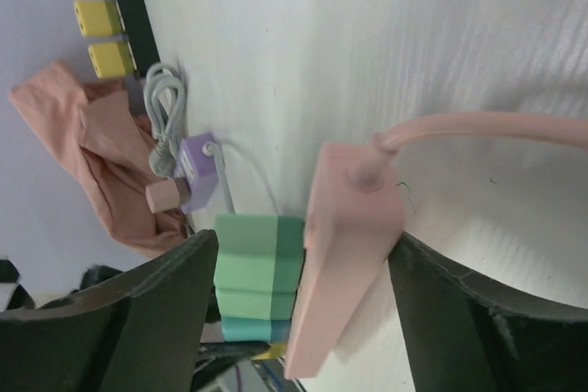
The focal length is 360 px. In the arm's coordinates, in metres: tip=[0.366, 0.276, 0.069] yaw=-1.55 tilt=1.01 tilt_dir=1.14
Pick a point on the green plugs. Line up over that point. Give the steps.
Green plugs: pixel (257, 259)
Spot straight below the gripper: (399, 194)
Error right in the picture ≈ -0.026 m
Error up in the picture ≈ -0.027 m
Picture right, in the arm's axes = (cos(yaw), sin(yaw)) = (cos(-1.55), sin(-1.55)) = (0.021, -1.000)
Picture up, in the arm's axes = (-sin(yaw), cos(yaw)) = (1.000, 0.021)
Move = error right * picture right + error up * picture up = -0.026 * (0.021, -1.000) + (-0.027) * (1.000, 0.021) = (-0.028, 0.025) m
New position = tip + move = (0.366, 0.276) + (-0.028, 0.025) = (0.338, 0.301) m
Length of the move = sqrt((-0.028)^2 + 0.025^2) = 0.038 m
Lined up already (within 0.02 m)? 0.038 >= 0.02, so no
